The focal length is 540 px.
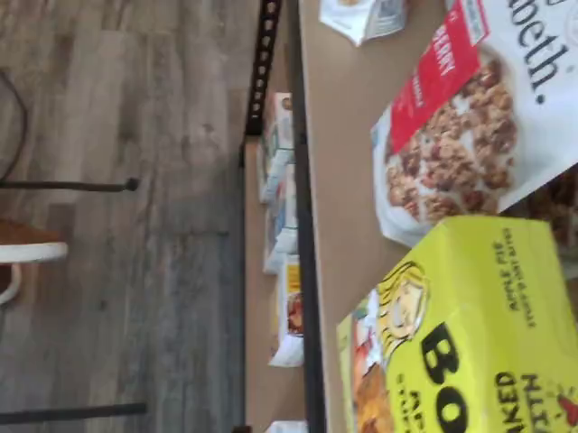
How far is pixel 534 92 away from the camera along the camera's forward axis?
0.873 feet

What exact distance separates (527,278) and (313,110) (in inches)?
10.18

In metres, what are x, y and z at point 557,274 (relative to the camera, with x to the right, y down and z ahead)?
(0.102, 0.019, 0.215)

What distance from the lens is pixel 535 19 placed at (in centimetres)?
27.6

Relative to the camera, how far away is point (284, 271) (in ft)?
2.851

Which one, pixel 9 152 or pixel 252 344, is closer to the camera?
pixel 252 344

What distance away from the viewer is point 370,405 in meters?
0.277

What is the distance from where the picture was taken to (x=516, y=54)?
0.917ft

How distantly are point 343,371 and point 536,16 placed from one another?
0.723ft

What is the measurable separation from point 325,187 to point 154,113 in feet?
3.261

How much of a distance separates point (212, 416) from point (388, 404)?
2.677 feet

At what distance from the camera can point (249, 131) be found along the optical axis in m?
1.177

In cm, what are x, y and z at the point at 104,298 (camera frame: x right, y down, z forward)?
(-37.7, 14.0, 107.1)

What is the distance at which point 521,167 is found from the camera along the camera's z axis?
28.0cm

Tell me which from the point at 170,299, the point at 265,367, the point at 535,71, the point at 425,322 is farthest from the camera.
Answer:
the point at 170,299

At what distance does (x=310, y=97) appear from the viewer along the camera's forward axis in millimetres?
436

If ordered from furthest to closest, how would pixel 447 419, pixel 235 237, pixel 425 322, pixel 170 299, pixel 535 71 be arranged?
pixel 235 237, pixel 170 299, pixel 535 71, pixel 425 322, pixel 447 419

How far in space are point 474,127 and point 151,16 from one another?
4.381 ft

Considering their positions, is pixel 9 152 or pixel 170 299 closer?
pixel 170 299

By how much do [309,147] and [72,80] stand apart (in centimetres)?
107.7

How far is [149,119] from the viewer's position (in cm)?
128.5

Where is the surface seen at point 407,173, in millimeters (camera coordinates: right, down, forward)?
(71, -34, 350)

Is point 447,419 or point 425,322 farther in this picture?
point 425,322
